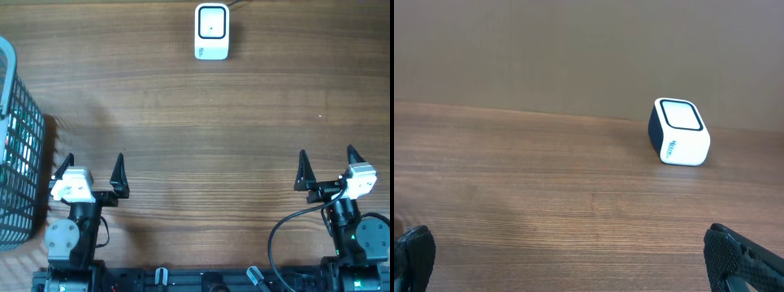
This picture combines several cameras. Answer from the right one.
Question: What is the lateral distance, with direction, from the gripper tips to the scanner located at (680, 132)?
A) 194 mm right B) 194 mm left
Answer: A

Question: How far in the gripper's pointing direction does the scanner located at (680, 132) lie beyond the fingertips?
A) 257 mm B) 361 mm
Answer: B

